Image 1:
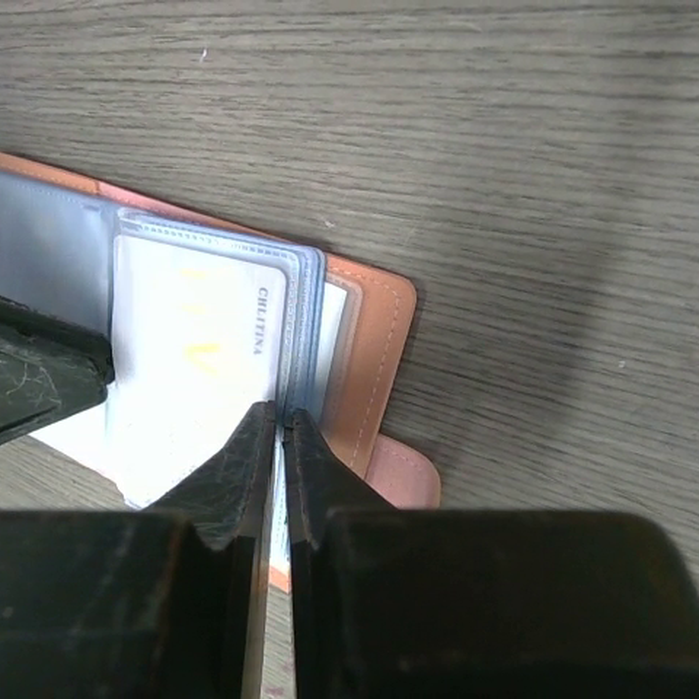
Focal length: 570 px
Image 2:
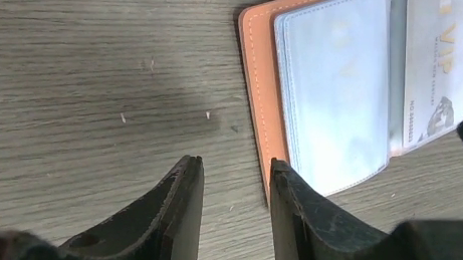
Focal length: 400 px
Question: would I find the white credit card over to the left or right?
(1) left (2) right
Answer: (2) right

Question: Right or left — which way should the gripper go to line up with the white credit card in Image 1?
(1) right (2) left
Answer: (2) left

